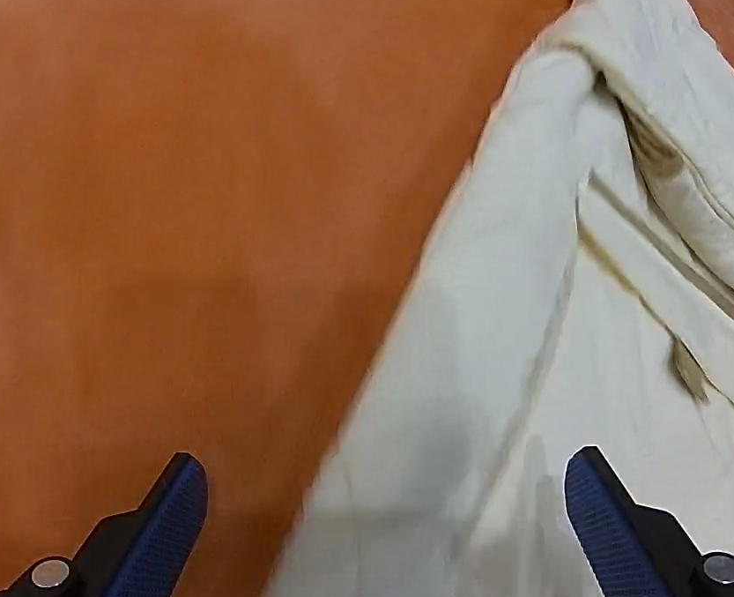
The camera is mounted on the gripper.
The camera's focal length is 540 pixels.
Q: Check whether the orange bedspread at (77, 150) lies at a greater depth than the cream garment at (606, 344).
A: No.
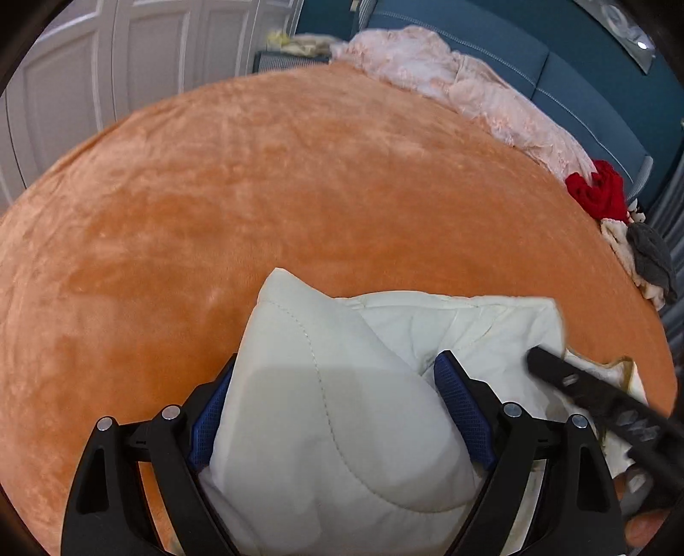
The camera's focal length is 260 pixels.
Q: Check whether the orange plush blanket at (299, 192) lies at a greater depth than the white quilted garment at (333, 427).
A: Yes.
